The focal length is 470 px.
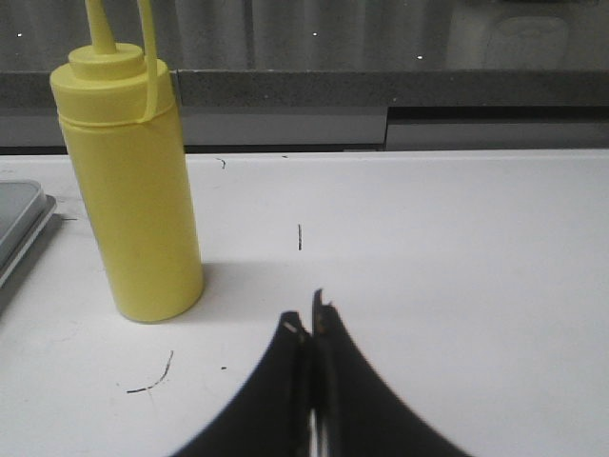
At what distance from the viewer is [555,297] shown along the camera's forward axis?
341mm

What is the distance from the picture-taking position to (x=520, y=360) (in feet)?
0.96

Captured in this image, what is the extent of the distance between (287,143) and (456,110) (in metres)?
0.19

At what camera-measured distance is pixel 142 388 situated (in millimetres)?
275

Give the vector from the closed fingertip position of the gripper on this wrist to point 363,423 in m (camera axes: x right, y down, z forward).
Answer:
(0.006, -0.002, -0.049)

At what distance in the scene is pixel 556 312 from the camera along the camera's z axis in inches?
12.91

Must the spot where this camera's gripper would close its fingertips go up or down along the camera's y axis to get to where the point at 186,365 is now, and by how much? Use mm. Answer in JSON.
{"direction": "down", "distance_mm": 59}

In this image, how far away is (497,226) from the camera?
417mm

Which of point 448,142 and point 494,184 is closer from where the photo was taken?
point 494,184

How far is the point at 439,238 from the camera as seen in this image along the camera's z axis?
40.1cm

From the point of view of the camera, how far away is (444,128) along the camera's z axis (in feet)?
1.75

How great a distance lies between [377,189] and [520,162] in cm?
17.6

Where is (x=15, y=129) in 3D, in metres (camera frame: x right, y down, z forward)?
(-0.312, -0.096, 0.516)

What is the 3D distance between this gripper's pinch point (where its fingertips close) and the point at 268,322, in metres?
0.21

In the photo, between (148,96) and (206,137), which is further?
(206,137)

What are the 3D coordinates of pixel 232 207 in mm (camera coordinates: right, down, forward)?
(-65, -10, 443)

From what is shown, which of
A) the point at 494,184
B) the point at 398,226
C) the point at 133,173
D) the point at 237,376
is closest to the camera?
the point at 133,173

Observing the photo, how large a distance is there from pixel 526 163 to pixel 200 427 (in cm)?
43.6

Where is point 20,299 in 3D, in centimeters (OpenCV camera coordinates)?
(-20.1, 5.8, 33.7)

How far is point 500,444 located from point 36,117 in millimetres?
519

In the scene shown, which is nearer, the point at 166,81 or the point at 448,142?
the point at 166,81

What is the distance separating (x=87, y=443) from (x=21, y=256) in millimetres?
168

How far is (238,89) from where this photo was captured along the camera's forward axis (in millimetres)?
488

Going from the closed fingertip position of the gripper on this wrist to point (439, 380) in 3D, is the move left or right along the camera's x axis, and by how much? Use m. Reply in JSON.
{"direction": "right", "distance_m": 0.079}

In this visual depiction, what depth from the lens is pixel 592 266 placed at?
0.37 meters

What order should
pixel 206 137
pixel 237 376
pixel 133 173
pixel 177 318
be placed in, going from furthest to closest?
pixel 206 137, pixel 177 318, pixel 237 376, pixel 133 173

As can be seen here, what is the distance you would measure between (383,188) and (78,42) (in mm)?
416
